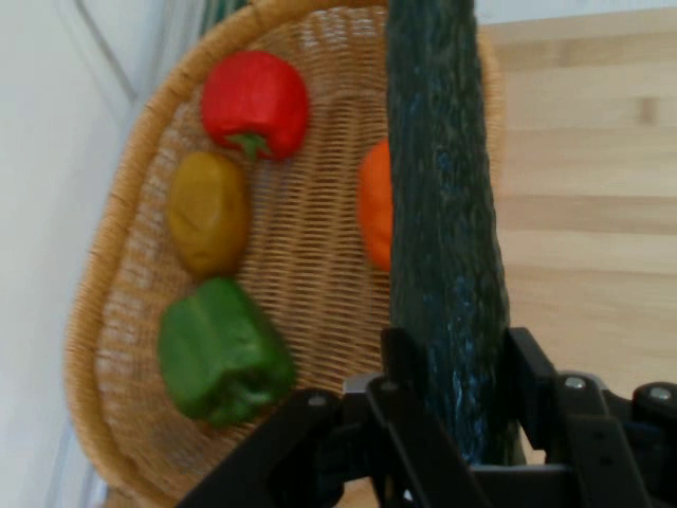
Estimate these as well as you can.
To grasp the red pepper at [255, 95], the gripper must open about 3in.
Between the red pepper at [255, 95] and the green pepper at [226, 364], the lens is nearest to the green pepper.
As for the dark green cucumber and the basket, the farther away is the basket.
